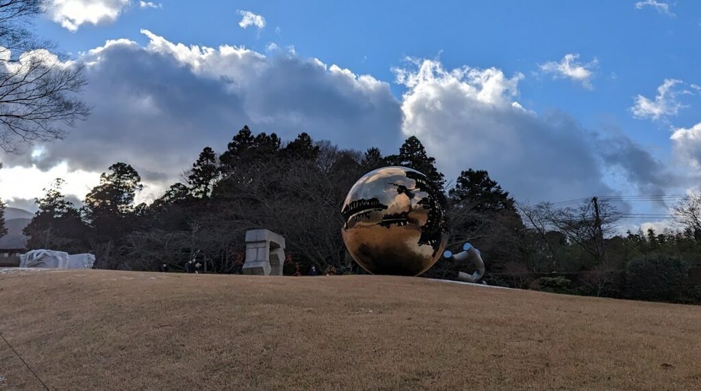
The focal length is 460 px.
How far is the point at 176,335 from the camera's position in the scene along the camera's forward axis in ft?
22.9

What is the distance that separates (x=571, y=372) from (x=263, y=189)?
1263 inches

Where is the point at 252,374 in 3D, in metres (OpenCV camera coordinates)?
(-1.11, 2.02, 5.19)

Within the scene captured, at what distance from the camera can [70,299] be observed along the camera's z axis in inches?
412

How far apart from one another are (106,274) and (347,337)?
37.4 feet

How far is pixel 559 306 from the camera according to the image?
10352mm

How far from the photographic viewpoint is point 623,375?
4.71 metres

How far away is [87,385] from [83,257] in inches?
982

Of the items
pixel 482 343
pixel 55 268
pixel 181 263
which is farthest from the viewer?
pixel 181 263

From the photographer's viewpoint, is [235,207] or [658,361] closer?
[658,361]

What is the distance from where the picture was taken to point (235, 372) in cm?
530

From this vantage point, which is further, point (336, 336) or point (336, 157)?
point (336, 157)

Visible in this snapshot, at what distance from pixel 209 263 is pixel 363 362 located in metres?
39.3

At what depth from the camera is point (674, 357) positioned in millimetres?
5438

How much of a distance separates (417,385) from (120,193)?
64.0 metres

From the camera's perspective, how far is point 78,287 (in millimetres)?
11750

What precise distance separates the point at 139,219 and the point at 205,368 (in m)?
51.7

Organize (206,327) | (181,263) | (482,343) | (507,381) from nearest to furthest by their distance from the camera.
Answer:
(507,381) < (482,343) < (206,327) < (181,263)

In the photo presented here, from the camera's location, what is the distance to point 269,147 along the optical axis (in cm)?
4356

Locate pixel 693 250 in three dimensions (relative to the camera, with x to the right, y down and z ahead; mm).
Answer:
(20770, 3320, 27922)

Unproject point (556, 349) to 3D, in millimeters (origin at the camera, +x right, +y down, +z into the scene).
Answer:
(2540, 1902, 5688)

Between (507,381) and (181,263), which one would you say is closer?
(507,381)

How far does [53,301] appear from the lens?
1055 centimetres
